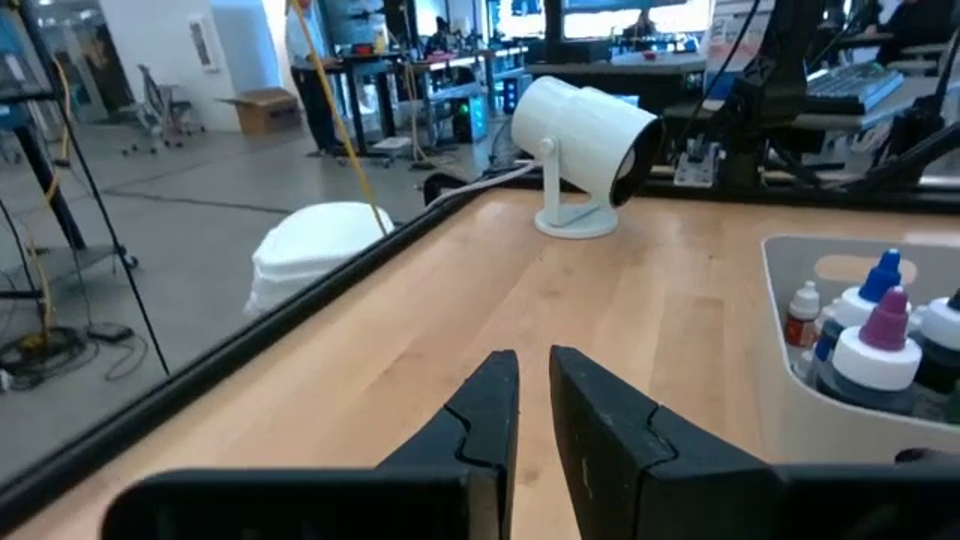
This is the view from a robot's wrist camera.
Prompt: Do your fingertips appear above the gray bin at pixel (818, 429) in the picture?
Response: Yes.

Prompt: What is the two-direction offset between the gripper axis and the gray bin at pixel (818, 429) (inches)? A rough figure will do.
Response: 5 in right; 3 in down.

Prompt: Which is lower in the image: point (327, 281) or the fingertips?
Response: The fingertips.

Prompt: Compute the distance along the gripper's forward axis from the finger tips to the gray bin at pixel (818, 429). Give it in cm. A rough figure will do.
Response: 8 cm.

